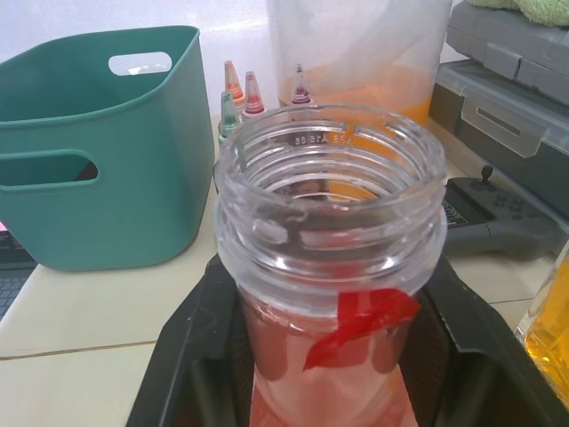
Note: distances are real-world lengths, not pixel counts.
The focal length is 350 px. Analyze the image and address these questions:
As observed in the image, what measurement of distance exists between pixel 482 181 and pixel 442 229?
10.68 inches

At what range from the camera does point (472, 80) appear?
33.1 centimetres

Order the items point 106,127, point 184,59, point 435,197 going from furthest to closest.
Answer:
point 184,59 > point 106,127 > point 435,197

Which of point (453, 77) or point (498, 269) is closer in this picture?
point (498, 269)

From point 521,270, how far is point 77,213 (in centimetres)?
33.5

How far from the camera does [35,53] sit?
35.4cm

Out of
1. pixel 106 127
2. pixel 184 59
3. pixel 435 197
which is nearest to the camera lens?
pixel 435 197

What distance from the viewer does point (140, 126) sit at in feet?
0.74

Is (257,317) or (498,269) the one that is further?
(498,269)

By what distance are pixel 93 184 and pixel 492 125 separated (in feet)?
1.09

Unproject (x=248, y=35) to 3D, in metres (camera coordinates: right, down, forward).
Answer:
(-0.049, -0.278, 0.543)

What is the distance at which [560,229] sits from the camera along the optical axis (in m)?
0.25

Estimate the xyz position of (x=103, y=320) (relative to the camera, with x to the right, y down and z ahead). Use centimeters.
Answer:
(-13.5, 8.1, 26.6)

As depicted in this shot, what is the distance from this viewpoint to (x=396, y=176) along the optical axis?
0.241 feet

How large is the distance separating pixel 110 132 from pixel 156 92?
0.04 m

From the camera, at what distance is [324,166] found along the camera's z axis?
0.260 feet

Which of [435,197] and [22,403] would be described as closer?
[435,197]

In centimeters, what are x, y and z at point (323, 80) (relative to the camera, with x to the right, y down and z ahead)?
(3.8, -11.8, 31.1)

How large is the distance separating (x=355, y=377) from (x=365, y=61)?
0.28 meters

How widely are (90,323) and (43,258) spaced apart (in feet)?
0.25

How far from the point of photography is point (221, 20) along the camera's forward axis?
53.8 cm

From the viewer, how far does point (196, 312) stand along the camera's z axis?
6.1 cm

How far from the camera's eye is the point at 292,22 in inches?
11.63
